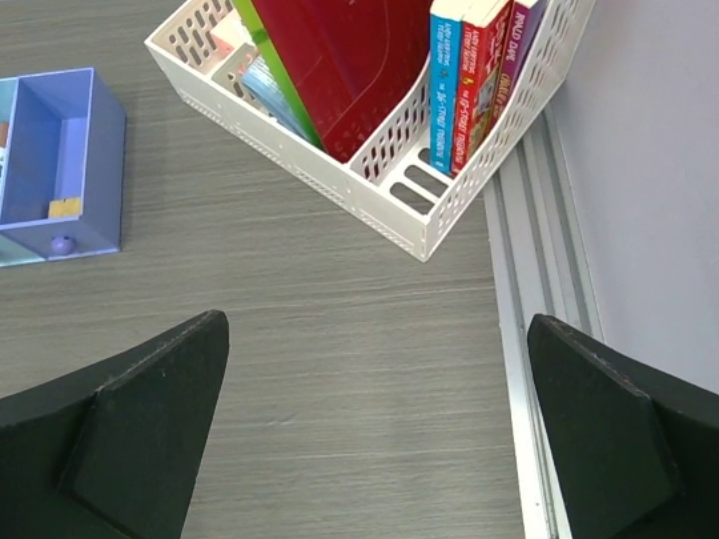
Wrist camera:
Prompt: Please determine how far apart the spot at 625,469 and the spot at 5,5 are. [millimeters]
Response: 822 mm

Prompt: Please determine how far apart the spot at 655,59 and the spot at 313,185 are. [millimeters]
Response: 308 mm

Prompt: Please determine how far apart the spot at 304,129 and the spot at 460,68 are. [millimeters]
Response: 134 mm

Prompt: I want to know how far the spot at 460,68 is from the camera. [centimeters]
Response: 36.2 cm

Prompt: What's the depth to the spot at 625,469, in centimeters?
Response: 8.9 cm

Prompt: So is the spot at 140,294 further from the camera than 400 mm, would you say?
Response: Yep

